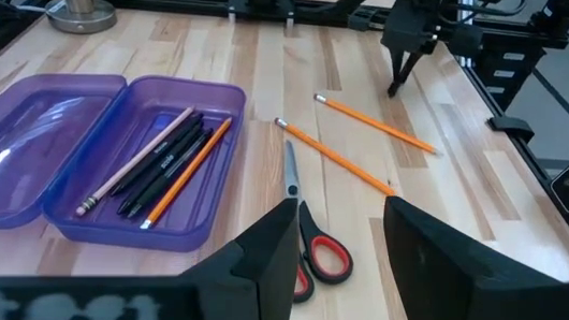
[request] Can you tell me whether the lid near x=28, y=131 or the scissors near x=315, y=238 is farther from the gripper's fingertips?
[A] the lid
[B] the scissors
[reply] A
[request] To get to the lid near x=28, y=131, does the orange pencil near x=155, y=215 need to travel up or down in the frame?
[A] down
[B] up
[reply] B
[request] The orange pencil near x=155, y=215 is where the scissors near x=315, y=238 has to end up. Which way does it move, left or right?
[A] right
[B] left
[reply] B
